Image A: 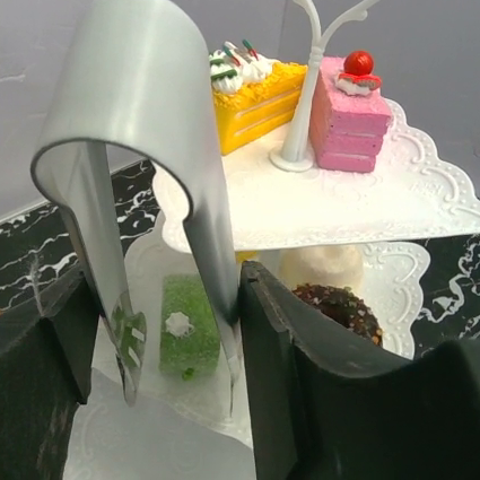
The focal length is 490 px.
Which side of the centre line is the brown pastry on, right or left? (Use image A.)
right
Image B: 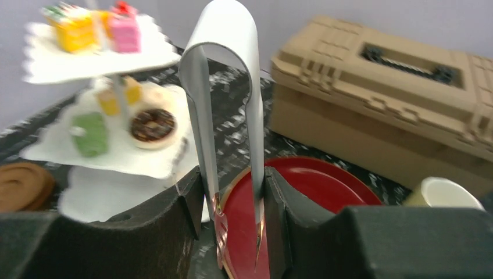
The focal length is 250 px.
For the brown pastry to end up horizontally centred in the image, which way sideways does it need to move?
right
